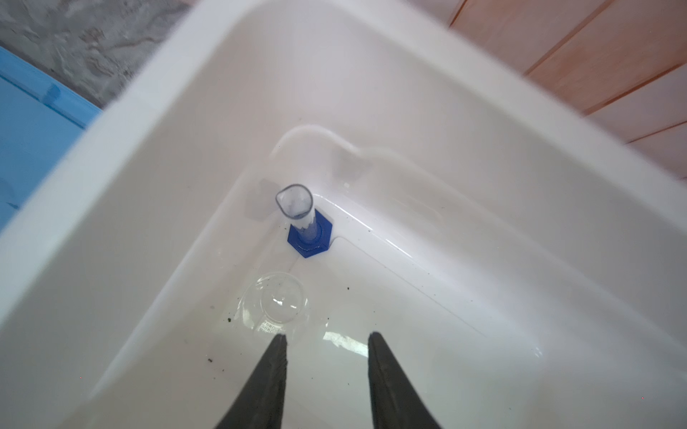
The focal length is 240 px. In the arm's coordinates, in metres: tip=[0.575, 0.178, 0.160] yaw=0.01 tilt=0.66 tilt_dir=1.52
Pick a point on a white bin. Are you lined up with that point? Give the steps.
White bin: pixel (506, 254)
Where the gripper would land if lowered straight down: (318, 296)
Error right in the picture ≈ 0.106 m
Error up in the picture ≈ 0.034 m
Picture right, in the arm's axes = (cos(yaw), sin(yaw)) = (cos(0.01), sin(0.01)) = (1.000, 0.010)
Picture up, in the arm's axes = (-sin(yaw), cos(yaw)) = (-0.010, 1.000)
Move = error right × picture right + error up × picture up = 0.106 × (1.000, 0.010) + 0.034 × (-0.010, 1.000) = (0.106, 0.035) m
Goal = tip + move = (0.575, 0.178) + (0.106, 0.035) = (0.681, 0.213) m
Length of the move = √(0.106² + 0.035²) = 0.112 m
Lined up (within 0.02 m)? 0.112 ≥ 0.02, so no
